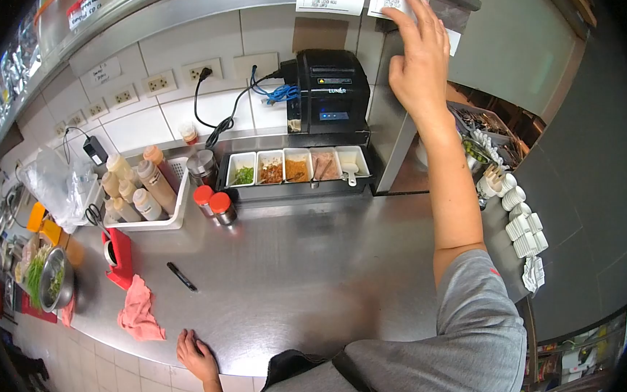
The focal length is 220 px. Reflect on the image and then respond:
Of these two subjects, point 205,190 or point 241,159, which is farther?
point 241,159

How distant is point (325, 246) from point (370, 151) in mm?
347

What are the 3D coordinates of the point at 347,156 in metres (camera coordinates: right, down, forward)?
(0.120, -0.141, 0.778)

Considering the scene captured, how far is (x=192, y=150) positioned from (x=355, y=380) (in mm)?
797

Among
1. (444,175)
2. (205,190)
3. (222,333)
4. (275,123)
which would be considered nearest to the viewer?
(444,175)

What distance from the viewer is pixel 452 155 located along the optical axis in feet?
0.80

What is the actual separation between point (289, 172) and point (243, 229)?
9.50 inches

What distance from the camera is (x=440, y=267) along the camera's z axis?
294mm

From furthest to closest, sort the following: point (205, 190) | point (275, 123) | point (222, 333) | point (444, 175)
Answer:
point (275, 123) → point (205, 190) → point (222, 333) → point (444, 175)

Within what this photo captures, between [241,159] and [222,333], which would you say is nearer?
[222,333]

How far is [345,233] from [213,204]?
0.40m

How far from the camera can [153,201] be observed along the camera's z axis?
55.2 centimetres

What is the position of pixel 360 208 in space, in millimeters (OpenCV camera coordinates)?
(153, 39, 717)

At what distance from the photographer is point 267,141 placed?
30.47 inches

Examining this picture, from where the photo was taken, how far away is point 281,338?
0.48 metres

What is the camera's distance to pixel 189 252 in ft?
1.99

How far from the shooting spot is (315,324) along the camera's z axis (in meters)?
0.51

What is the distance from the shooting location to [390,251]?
0.62 metres

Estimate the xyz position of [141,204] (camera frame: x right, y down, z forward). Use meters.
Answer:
(-0.502, 0.022, 0.510)

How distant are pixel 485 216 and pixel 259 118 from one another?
101.9 centimetres

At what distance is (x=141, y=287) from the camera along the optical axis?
487mm

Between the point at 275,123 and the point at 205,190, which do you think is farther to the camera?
the point at 275,123

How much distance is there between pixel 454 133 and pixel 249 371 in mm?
630
